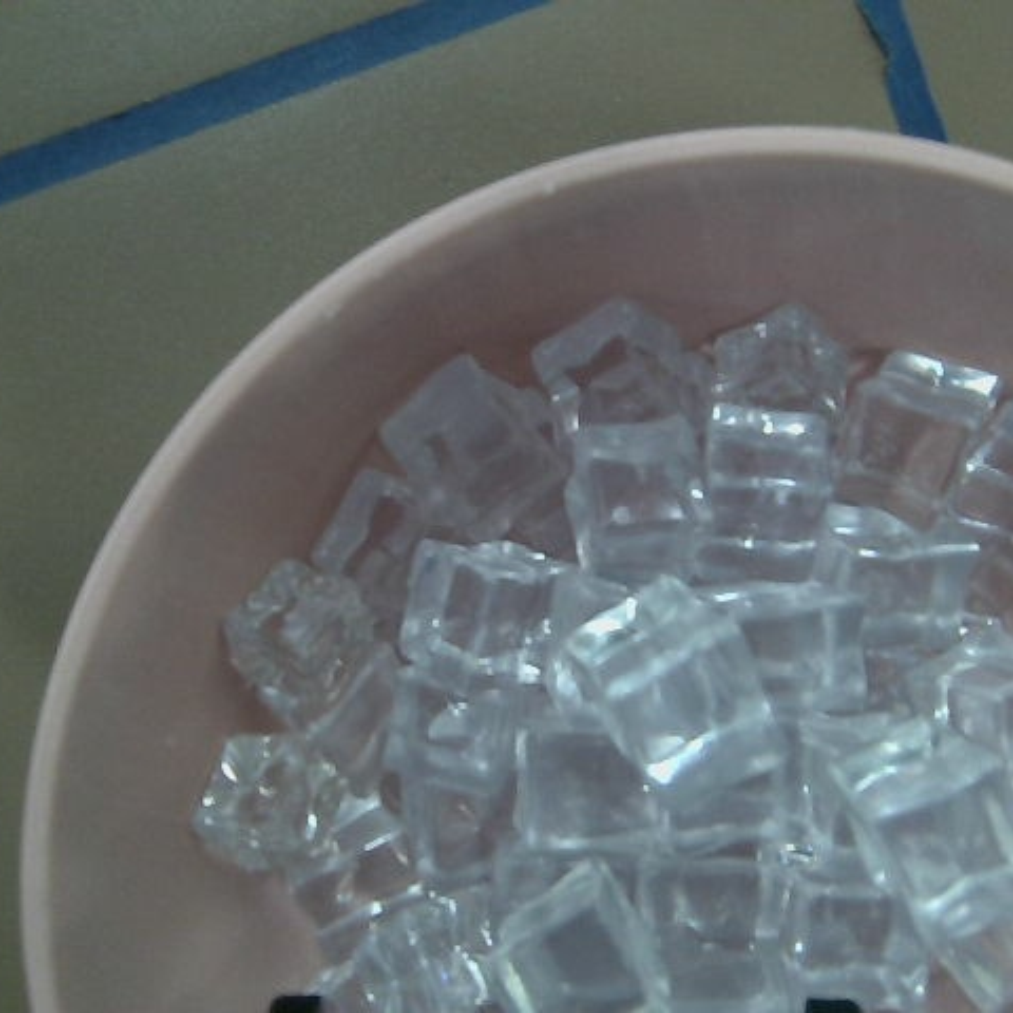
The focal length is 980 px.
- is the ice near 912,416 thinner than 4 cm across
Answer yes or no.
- yes
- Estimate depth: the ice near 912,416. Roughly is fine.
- 7 in
